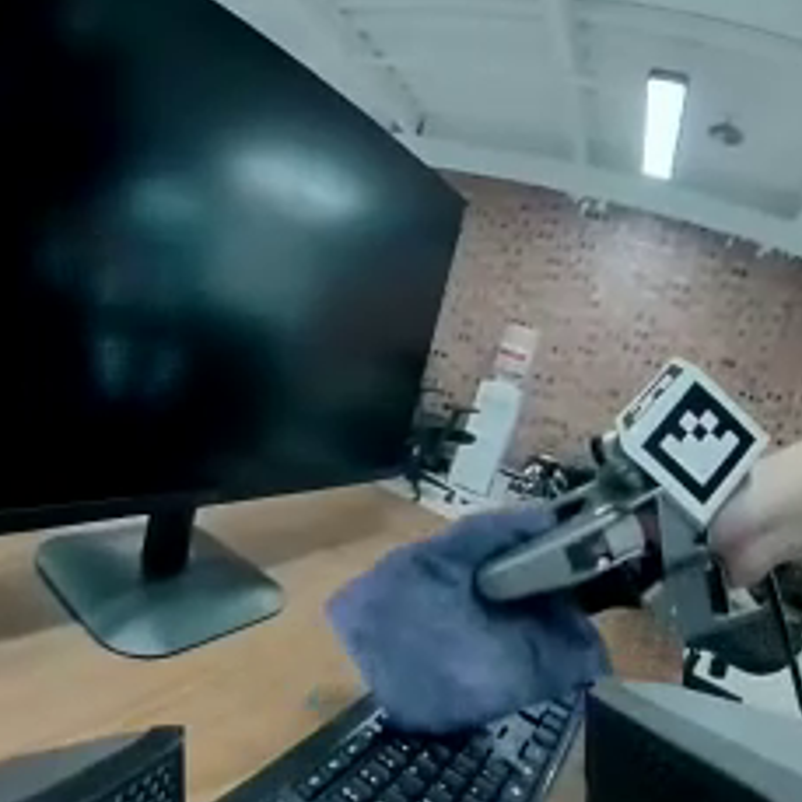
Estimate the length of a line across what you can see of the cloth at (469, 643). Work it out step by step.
Physical size ≈ 12.8 cm
Opposite edges: (429, 535), (496, 716)
Size in the image = √((496 − 429)² + (716 − 535)²) = 193 px
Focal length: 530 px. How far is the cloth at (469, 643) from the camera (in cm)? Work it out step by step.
Depth = focal length × physical size / size in the image = 530 × 12.8 / 193 = 35.2 cm
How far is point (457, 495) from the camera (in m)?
3.736
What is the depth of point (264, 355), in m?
0.426
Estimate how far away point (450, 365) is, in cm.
436.8
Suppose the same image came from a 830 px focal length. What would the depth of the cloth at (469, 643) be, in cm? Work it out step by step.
Depth = focal length × physical size / size in the image = 830 × 12.8 / 193 = 55.0 cm
